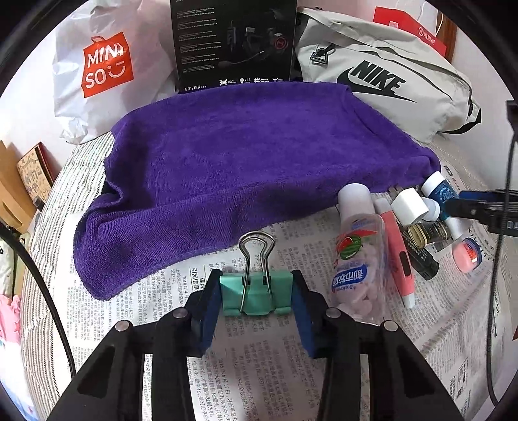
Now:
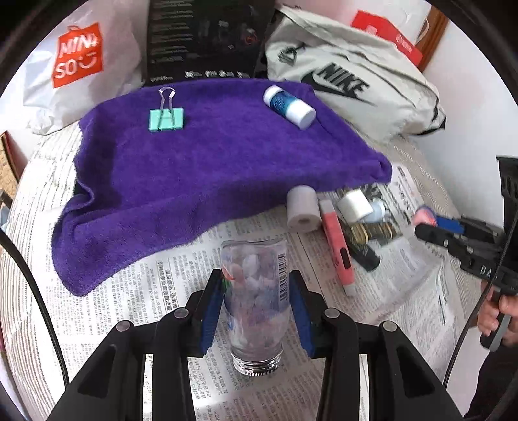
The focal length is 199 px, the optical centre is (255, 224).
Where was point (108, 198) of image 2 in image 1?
[140, 199]
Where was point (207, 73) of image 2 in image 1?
[242, 80]
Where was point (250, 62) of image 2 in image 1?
[284, 69]
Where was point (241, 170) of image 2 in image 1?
[286, 171]
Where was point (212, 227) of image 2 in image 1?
[255, 231]
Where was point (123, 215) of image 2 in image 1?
[152, 213]
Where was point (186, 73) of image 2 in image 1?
[221, 82]
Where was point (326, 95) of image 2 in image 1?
[365, 95]
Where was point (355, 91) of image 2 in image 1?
[392, 88]
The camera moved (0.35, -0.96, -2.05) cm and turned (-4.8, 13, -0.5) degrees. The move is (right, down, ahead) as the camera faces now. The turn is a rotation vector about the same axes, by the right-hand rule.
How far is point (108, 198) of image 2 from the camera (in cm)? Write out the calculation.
Same point in image 1: (140, 199)
Lens distortion: too large to triangulate
Depth: about 14.3 cm
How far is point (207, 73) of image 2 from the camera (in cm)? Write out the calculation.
Same point in image 1: (242, 80)
Lens distortion: too large to triangulate
Depth: about 28.2 cm
